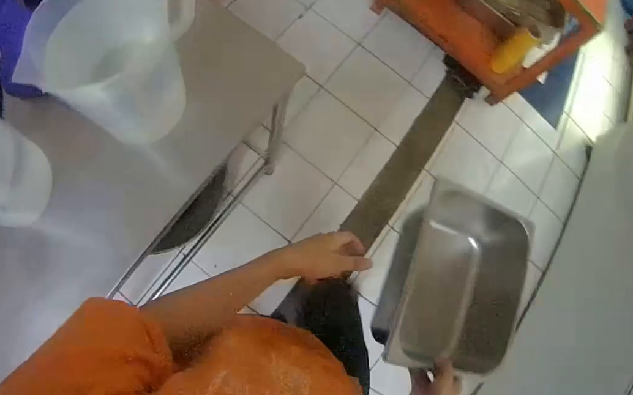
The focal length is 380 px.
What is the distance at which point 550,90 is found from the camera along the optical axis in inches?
69.72

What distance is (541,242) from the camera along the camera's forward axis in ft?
5.347

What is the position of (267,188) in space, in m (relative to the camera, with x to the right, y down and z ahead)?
(-0.183, -0.032, 1.420)

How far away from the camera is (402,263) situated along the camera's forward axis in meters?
0.623

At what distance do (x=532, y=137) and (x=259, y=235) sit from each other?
1411 mm

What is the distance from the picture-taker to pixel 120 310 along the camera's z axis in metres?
0.355

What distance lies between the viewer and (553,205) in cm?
164.7

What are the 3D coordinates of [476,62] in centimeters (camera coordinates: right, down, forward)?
(76.4, -61.4, 158.1)

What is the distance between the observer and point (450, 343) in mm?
695

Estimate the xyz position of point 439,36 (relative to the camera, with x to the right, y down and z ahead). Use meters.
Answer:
(0.585, -0.735, 1.584)

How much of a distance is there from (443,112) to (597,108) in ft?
4.030

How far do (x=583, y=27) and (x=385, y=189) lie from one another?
1.042 m

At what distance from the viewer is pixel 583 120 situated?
6.082ft

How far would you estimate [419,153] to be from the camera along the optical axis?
1.627 m

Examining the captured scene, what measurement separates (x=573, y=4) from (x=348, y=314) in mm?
1389

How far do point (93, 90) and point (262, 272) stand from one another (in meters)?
0.318

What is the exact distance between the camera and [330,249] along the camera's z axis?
1.675ft
